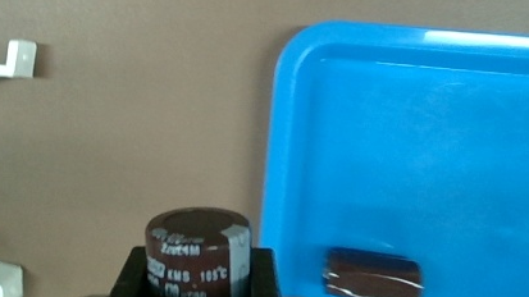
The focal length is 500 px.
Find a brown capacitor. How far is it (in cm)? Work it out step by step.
Pixel: (363, 275)
Opposite edges: (324, 269), (422, 284)
Apparent span = sqrt((422 - 324)^2 + (284 - 269)^2) = 99 px
Real span ≈ 6.3 cm
Depth = focal length * real span / apparent span = 500 * 6.3 / 99 = 31.8 cm
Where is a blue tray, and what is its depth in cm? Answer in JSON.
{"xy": [465, 154], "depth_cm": 33.5}
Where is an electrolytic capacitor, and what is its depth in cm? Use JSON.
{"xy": [197, 247], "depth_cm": 12.8}
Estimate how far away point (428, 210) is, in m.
0.342
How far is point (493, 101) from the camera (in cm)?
32.9
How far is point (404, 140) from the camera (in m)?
0.338
